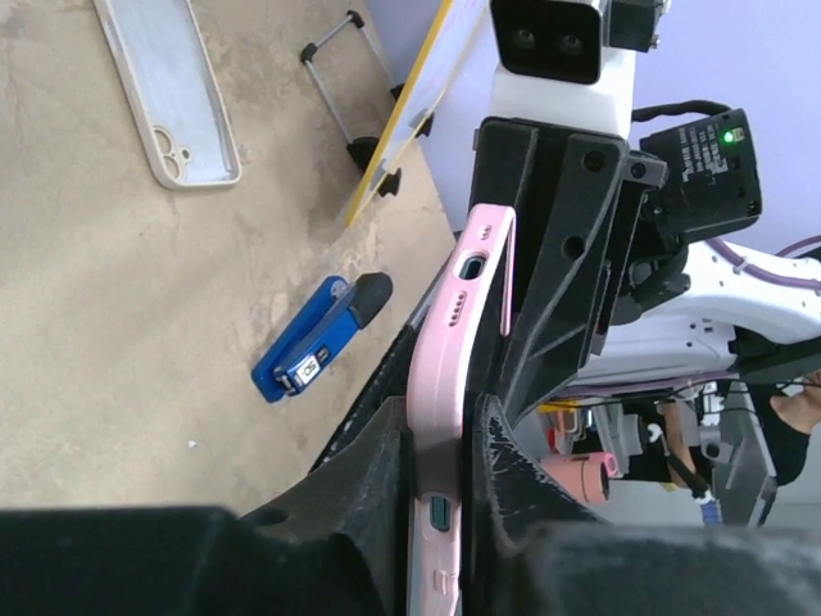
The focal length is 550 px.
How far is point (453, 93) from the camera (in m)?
0.743
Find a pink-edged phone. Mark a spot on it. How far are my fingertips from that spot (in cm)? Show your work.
Where the fingertips would meet: pixel (443, 406), depth ~ 14.8 cm
Pink-edged phone: pixel (450, 324), depth ~ 12.0 cm
Ahead = object depth - fingertip depth = 12.0 - 14.8 = -2.8 cm
Right of the fingertips ~ 0.3 cm
Down from the fingertips ~ -2.3 cm
Distance = sqrt(ahead**2 + right**2 + down**2) = sqrt((-2.8)**2 + 0.3**2 + (-2.3)**2) = 3.6 cm
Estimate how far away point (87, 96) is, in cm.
33.2
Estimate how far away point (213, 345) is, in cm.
39.0
